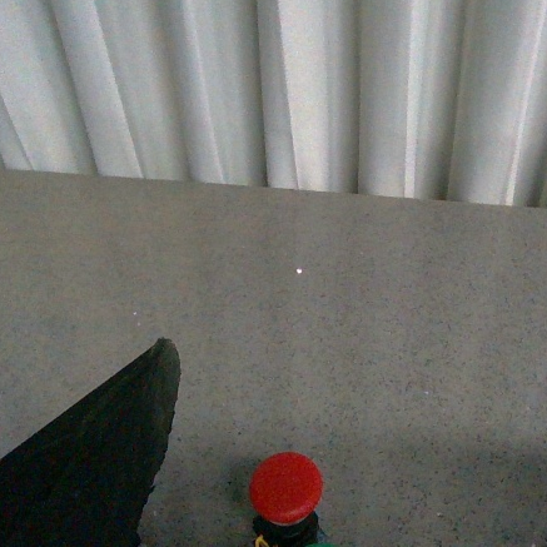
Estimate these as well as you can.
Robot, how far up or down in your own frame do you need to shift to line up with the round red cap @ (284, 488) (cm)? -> 16.1 cm down
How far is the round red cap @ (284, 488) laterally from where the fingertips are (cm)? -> 3.3 cm left
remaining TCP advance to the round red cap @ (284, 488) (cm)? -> 8.3 cm
